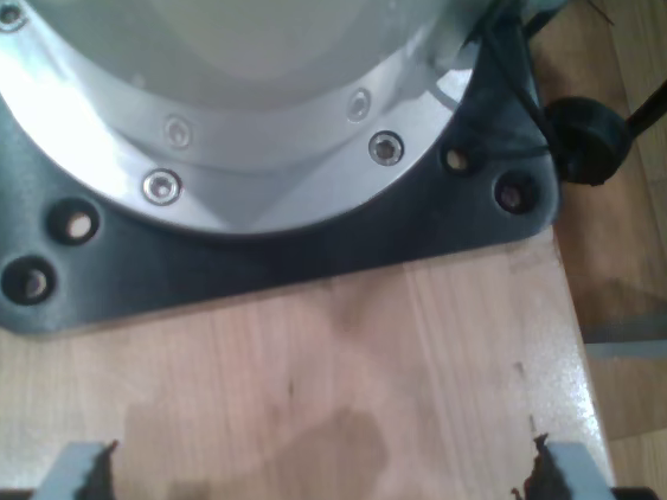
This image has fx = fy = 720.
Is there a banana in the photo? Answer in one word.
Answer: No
Who's closer to the camera, the point at <639, 191> or the black base plate at <258, 260>?
Answer: the black base plate at <258, 260>
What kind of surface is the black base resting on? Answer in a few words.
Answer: A light wooden tabletop
Of the round metal flange at <199, 152> and the point at <321, 47>, which is a longer way from the camera?
Answer: the round metal flange at <199, 152>
Say which is nearer to the lens: the point at <454, 204> or the point at <216, 178>.
Answer: the point at <216, 178>
How far from the point at <205, 58> is the point at <216, 178>?
Answer: about 0.052 m
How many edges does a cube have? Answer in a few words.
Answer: Twelve edges
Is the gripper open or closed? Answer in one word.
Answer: Open
